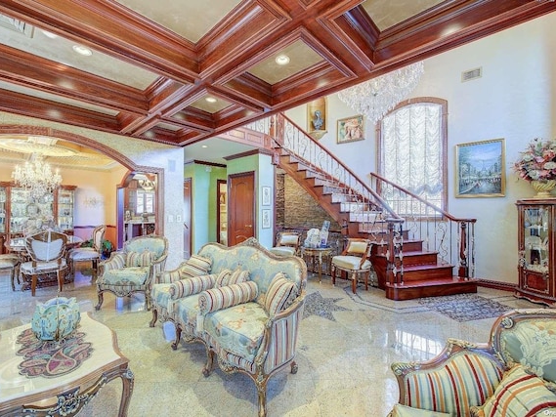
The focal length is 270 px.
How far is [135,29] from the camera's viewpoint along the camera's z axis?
78.7 inches

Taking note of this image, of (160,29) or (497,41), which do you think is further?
(497,41)

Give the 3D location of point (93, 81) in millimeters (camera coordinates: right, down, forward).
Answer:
(-2017, -1388, 2890)

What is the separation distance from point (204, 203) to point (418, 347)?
6381 millimetres

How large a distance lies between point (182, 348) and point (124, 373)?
116cm

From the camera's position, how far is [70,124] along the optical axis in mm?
3841

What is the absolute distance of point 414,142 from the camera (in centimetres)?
605

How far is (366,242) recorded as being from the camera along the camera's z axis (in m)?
4.92

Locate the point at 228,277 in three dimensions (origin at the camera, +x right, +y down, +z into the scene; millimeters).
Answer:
(-531, 735, 2825)

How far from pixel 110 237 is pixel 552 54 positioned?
11337 millimetres

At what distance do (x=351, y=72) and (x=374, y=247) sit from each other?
3385mm

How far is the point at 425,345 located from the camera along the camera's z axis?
287cm

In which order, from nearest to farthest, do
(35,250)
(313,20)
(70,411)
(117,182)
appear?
(70,411), (313,20), (35,250), (117,182)

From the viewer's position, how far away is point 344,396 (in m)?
2.07

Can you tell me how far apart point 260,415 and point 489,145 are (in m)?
5.86

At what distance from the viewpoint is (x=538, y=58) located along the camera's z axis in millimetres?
4605

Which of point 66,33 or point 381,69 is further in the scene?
point 381,69

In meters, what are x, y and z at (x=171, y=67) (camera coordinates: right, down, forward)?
(-0.94, -1.24, 2.34)

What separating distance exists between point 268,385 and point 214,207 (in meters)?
6.25

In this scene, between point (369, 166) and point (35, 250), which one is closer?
point (35, 250)

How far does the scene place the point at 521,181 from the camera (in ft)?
15.7

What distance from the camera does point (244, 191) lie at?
6.55 metres

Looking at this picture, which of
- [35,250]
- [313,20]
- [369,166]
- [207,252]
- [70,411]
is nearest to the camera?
[70,411]
